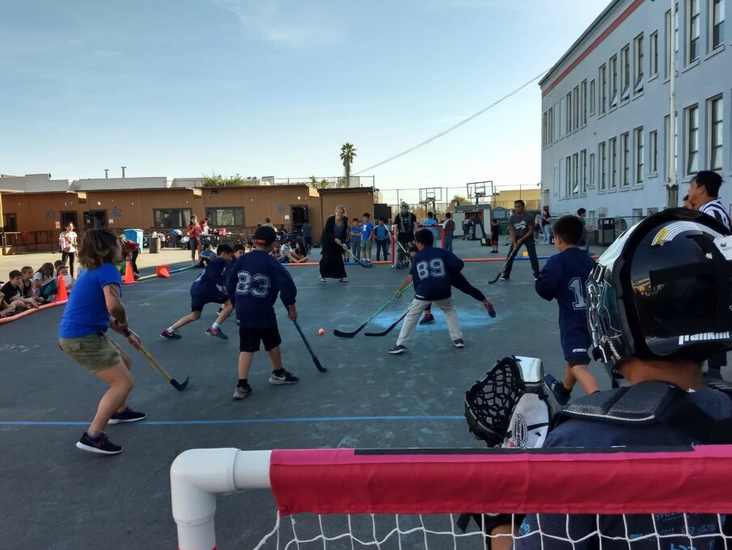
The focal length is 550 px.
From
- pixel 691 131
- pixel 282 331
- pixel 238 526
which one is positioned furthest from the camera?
pixel 691 131

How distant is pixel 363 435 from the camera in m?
4.49

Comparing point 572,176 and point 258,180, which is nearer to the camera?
point 572,176

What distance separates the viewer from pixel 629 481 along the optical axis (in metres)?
1.04

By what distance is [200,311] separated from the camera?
888 cm

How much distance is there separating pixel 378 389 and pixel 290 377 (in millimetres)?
1027

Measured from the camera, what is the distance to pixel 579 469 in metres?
1.04

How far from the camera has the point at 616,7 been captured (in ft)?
88.6

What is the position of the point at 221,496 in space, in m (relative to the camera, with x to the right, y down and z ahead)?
(-0.92, 1.41, 3.50)

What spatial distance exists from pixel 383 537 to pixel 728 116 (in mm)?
19065

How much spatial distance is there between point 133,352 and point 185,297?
4990 millimetres

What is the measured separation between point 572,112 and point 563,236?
34470 millimetres

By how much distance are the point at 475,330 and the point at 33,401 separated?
581 cm

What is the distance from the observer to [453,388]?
5.67 m

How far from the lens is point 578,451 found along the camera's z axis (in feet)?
3.50

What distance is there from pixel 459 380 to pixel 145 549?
368 centimetres

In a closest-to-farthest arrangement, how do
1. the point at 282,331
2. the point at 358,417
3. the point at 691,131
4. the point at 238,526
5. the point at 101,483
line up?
the point at 238,526 → the point at 101,483 → the point at 358,417 → the point at 282,331 → the point at 691,131

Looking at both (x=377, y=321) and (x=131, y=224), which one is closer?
(x=377, y=321)

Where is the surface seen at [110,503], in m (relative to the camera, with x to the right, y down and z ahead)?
(-1.65, 1.47, 3.56)

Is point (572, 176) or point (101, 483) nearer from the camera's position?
point (101, 483)

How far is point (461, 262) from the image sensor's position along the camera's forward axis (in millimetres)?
7392

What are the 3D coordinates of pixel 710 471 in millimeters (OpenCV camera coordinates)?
(636, 362, 1022)

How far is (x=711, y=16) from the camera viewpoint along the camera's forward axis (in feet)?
60.1
